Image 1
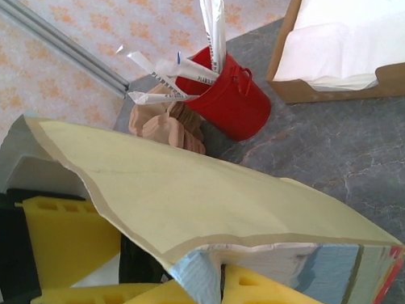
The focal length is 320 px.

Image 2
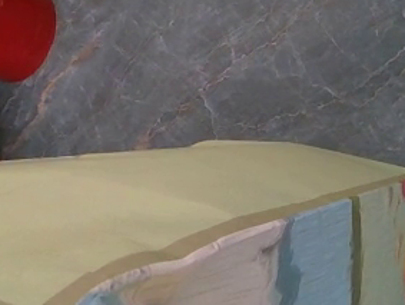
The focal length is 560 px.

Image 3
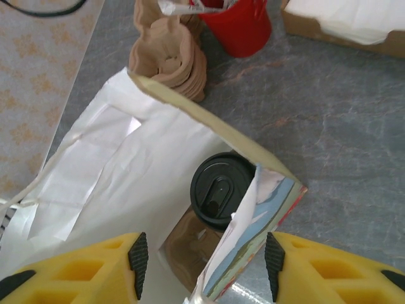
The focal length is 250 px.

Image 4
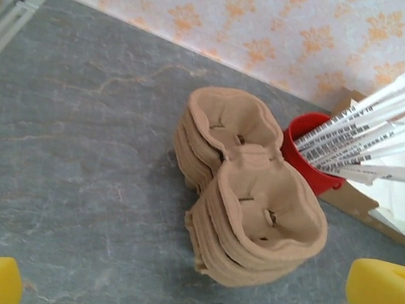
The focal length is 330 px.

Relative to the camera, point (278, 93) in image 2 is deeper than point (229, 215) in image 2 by 9.9 inches.
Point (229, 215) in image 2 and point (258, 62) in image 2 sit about 10.7 inches from each other.
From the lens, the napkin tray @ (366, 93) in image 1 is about 14.4 inches away.
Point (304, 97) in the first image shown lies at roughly 16.8 inches from the camera.
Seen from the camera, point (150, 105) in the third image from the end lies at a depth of 16.3 inches.
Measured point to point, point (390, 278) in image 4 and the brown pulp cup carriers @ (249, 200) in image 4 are 11.0 inches apart.
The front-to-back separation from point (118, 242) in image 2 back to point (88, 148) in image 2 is 13.7 inches.
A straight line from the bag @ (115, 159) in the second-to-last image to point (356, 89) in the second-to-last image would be 12.9 inches long.
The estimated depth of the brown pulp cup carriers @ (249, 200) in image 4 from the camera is 14.2 inches.
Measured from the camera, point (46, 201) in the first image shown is 6.7 inches away.
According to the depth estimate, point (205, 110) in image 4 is 15.7 inches from the camera.
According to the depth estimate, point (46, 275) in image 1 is 6.6 inches from the camera.
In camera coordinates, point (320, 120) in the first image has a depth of 16.1 inches.
